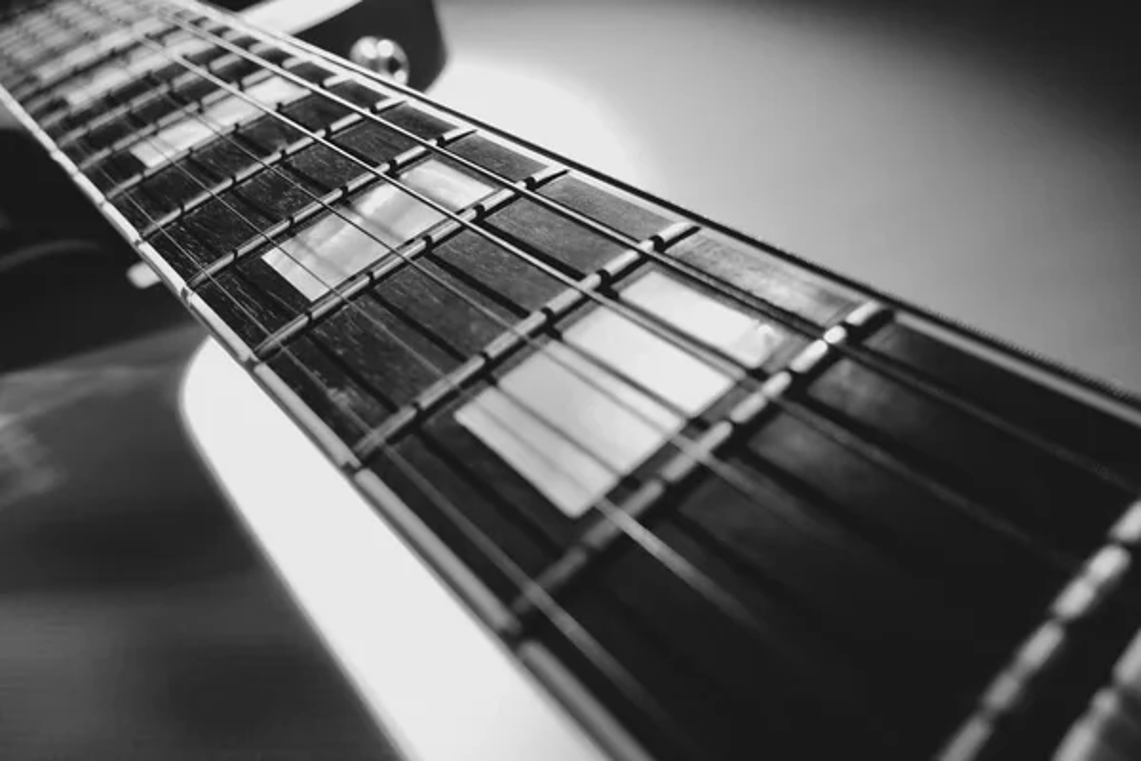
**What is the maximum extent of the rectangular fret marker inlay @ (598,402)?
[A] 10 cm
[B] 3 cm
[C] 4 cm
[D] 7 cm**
[B] 3 cm

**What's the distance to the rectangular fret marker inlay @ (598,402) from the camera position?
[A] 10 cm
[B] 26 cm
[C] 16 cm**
[A] 10 cm

